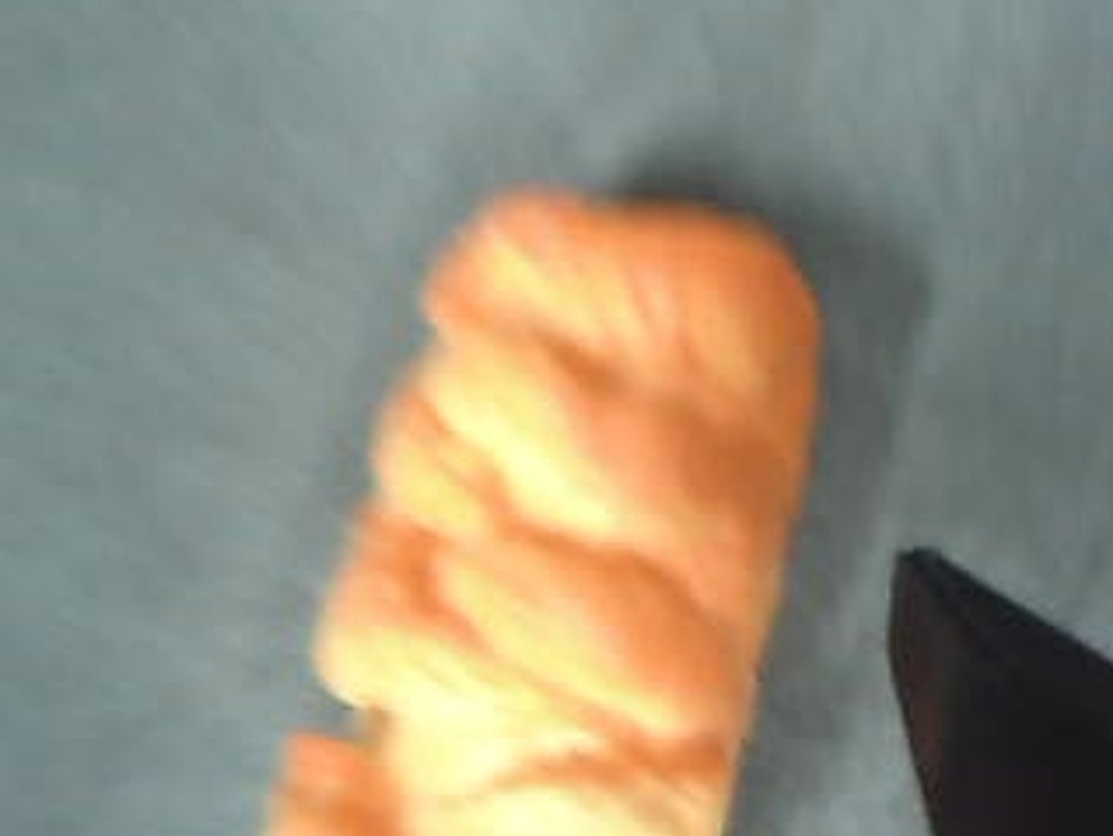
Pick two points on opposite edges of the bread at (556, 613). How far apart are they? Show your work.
True span ≈ 5.8 cm
Opposite edges: (341, 560), (762, 665)
Span in pixels = sqrt((762 - 341)^2 + (665 - 560)^2) = 434 px
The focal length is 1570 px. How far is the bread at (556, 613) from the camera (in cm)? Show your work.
Depth = focal length * true span / span in pixels = 1570 * 5.8 / 434 = 21.0 cm
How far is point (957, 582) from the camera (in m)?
0.115
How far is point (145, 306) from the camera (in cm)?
27.9
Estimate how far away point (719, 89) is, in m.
0.255
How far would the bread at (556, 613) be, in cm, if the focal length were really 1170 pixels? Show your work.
Depth = focal length * true span / span in pixels = 1170 * 5.8 / 434 = 15.6 cm
